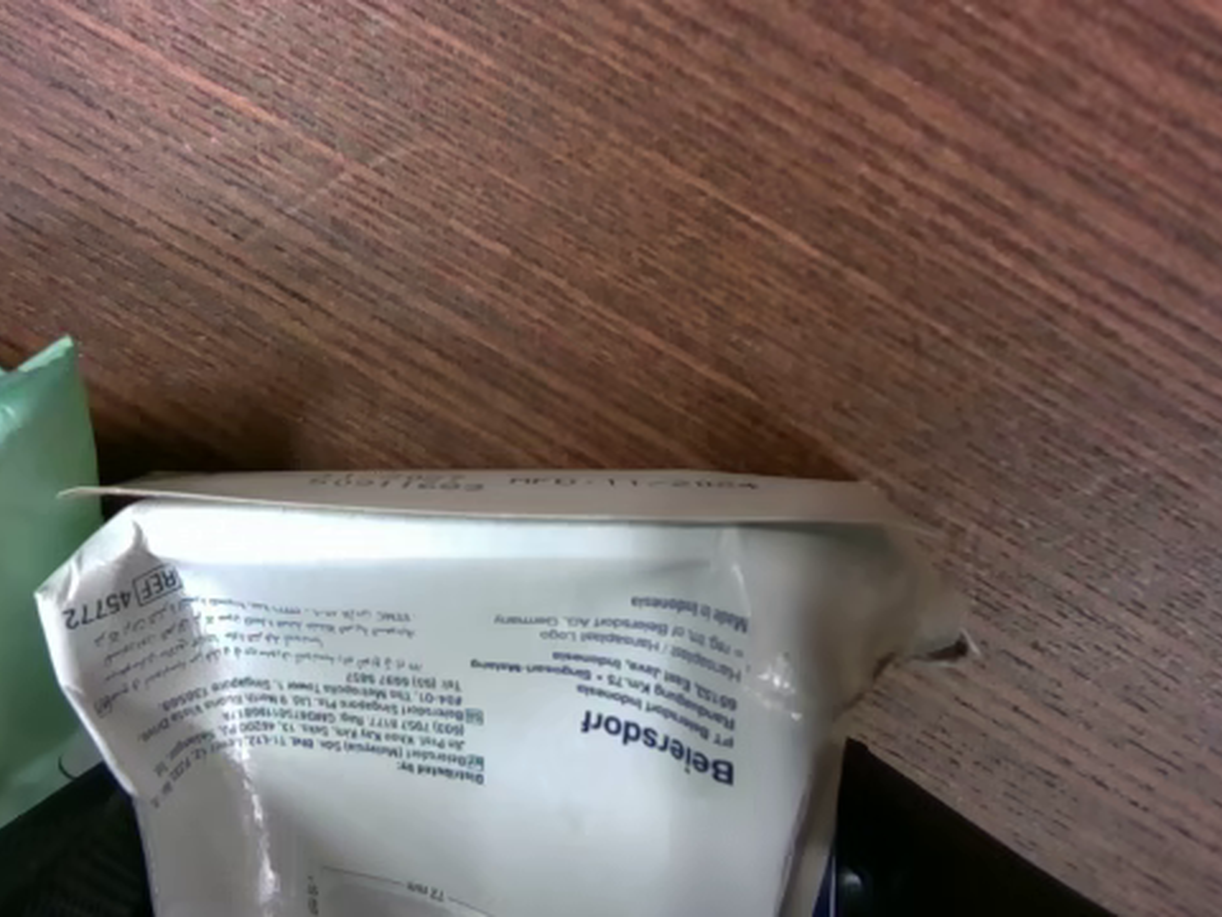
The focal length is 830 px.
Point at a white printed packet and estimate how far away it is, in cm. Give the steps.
Pixel: (464, 691)
Edges: (67, 694), (861, 694)
Span in pixels = 861 - 67 = 794 px
Actual span ≈ 6.7 cm
Distance from the camera = focal length * actual span / span in pixels = 830 * 6.7 / 794 = 7.0 cm
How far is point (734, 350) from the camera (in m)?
0.086
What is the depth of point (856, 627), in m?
0.067
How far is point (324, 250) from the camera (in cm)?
8.9
